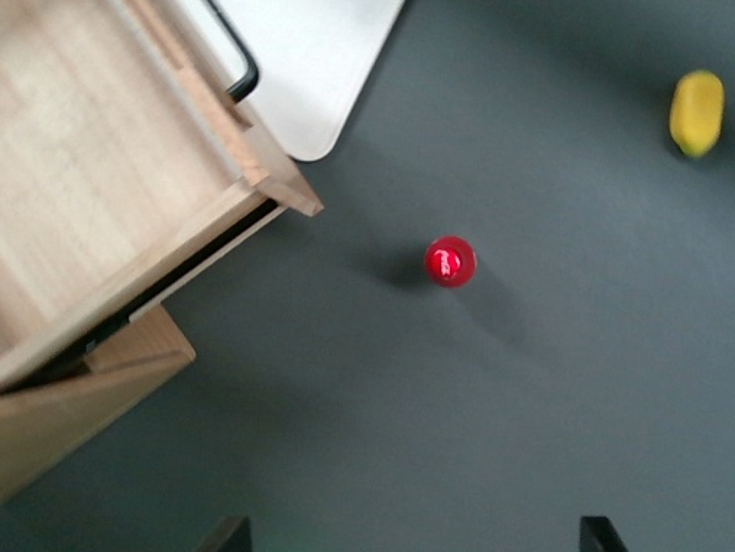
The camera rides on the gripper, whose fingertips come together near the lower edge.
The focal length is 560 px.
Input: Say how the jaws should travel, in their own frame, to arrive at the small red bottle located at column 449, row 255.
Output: right by 1.1 centimetres; up by 7.9 centimetres; forward by 34.9 centimetres
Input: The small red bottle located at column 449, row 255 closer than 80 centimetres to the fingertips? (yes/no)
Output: yes
